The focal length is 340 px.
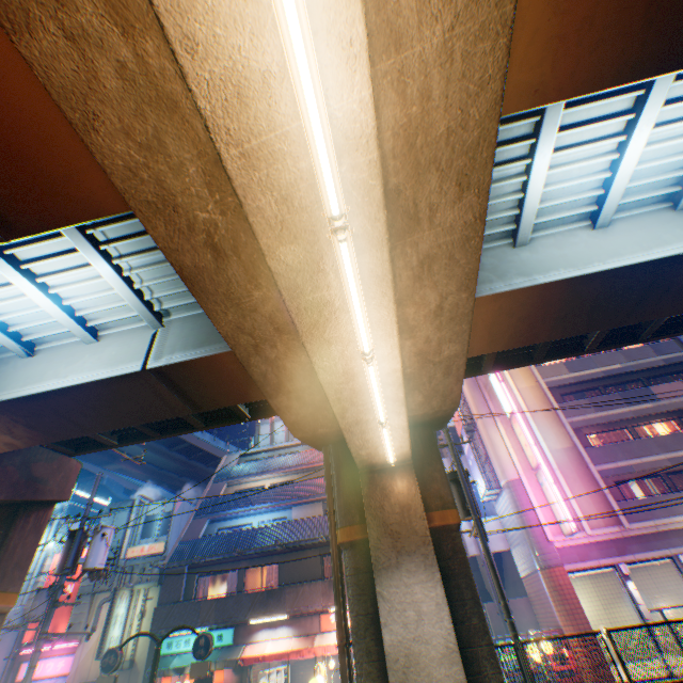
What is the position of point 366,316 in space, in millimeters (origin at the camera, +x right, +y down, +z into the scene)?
(368, -368, 5016)

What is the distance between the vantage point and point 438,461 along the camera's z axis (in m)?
9.80

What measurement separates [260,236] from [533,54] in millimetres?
3918

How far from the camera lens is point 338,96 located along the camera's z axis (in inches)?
117

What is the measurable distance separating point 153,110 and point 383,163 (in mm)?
2464

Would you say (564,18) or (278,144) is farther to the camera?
(564,18)

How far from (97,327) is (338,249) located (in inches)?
303

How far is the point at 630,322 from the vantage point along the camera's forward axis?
8.30 m

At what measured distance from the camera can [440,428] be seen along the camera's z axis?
11.6m

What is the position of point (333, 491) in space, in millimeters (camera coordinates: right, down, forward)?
(-233, 4367, 9945)

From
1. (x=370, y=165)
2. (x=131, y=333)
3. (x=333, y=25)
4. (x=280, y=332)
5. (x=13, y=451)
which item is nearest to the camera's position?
(x=333, y=25)

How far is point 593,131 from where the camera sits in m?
6.40

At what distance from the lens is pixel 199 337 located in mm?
7926

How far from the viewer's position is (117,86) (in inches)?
127

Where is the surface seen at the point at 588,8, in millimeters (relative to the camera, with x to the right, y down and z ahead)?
(2765, -3733, 3822)

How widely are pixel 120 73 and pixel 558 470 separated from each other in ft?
83.3

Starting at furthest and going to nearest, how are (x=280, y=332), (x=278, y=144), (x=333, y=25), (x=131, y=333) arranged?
(x=131, y=333), (x=280, y=332), (x=278, y=144), (x=333, y=25)

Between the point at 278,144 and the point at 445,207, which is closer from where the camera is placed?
the point at 278,144

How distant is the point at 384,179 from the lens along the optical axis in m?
4.18

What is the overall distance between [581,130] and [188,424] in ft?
46.2

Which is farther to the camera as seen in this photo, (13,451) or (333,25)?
(13,451)

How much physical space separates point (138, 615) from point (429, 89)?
1201 inches

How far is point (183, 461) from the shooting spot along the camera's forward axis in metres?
47.3
